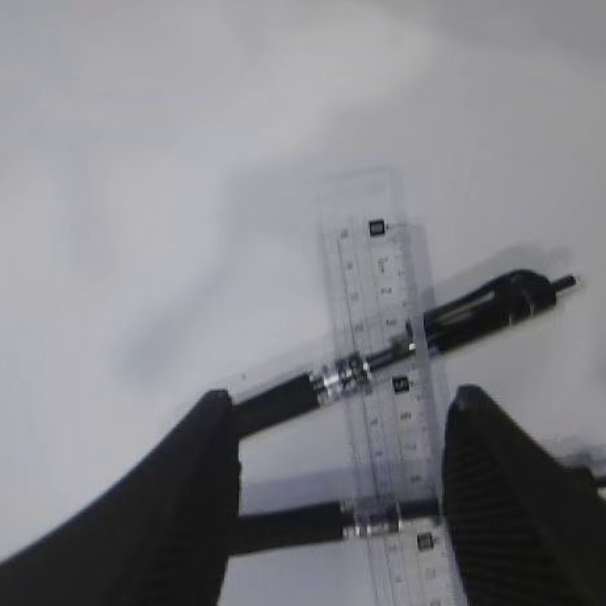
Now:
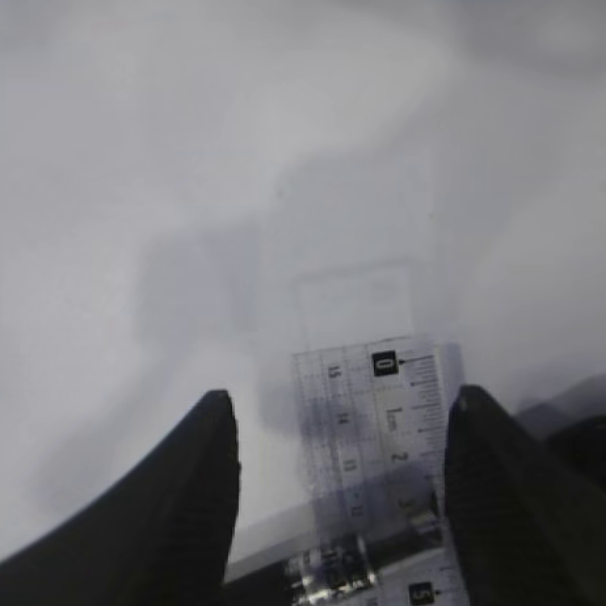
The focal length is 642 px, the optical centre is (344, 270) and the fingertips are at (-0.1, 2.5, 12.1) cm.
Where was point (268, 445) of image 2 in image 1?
[298, 296]
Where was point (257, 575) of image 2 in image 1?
[289, 383]
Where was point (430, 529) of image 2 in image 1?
[407, 346]
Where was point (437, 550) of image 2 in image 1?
[411, 357]
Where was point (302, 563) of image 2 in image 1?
[322, 370]
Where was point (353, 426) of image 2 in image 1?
[357, 275]
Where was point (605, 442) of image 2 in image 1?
[519, 285]
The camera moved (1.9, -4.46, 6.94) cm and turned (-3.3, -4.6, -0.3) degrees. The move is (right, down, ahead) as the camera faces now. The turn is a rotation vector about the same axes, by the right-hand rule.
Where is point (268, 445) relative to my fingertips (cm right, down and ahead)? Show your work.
Same point in image 1: (298, 296)
Lens distortion: small
Without the rotation = (298, 296) rotated by (3.3, 4.6, 0.3) degrees = (350, 259)
Shift in y = 259 − 445 = -186 px
Pixels from centre = 259 − 270 = -11 px
Depth = (focal length × move down − pixels from centre × move ahead) ÷ shift = (642 × (-4.46) − (-11) × 6.94) ÷ (-186) = (-2863.32 − (-76.34)) ÷ (-186) = -2786.98 ÷ (-186) = 15.0 cm
Right of the camera = (x − centre x) × depth ÷ focal length = (268 − 344) × 15.0 ÷ 642 = -1.8 cm
Down from the camera = (y − centre y) × depth ÷ focal length = (445 − 270) × 15.0 ÷ 642 = 4.1 cm
Offset = (right, down, depth) − fingertips = (-1.8, 4.1, 15.0) − (-0.1, 2.5, 12.1) = (-1.7, 1.6, 2.9) cm
If I closed now, would that point be between the fingertips? no
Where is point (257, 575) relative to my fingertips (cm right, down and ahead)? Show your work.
Same point in image 1: (289, 383)
Lens distortion: small
Without the rotation = (289, 383) rotated by (3.3, 4.6, 0.3) degrees = (340, 345)
Shift in y = 345 − 575 = -230 px
Pixels from centre = 345 − 270 = 75 px
Depth = (focal length × move down − pixels from centre × move ahead) ÷ shift = (642 × (-4.46) − 75 × 6.94) ÷ (-230) = (-2863.32 − 520.5) ÷ (-230) = -3383.82 ÷ (-230) = 14.7 cm
Right of the camera = (x − centre x) × depth ÷ focal length = (257 − 344) × 14.7 ÷ 642 = -2.0 cm
Down from the camera = (y − centre y) × depth ÷ focal length = (575 − 270) × 14.7 ÷ 642 = 7.0 cm
Offset = (right, down, depth) − fingertips = (-2.0, 7.0, 14.7) − (-0.1, 2.5, 12.1) = (-1.9, 4.5, 2.6) cm
If I closed now, would that point be between the fingertips? no
